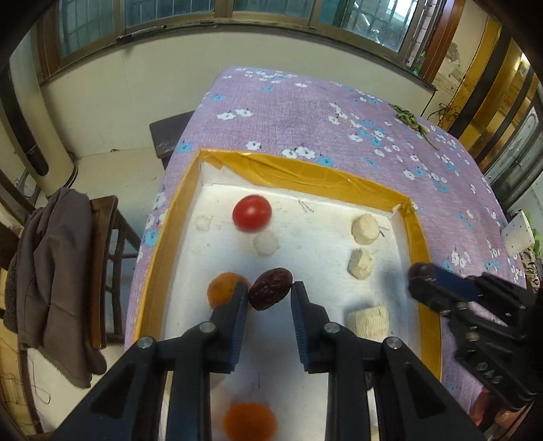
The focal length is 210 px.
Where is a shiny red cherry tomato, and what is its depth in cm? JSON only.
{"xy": [251, 213], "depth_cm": 16.1}
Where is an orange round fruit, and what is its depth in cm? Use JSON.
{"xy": [222, 288], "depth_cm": 12.6}
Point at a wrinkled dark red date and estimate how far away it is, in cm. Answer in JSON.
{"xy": [271, 288], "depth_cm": 11.3}
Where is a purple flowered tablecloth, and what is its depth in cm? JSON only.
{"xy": [305, 112], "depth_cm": 30.5}
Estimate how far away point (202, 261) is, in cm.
15.8
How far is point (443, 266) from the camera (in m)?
0.203
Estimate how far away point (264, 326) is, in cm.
14.3
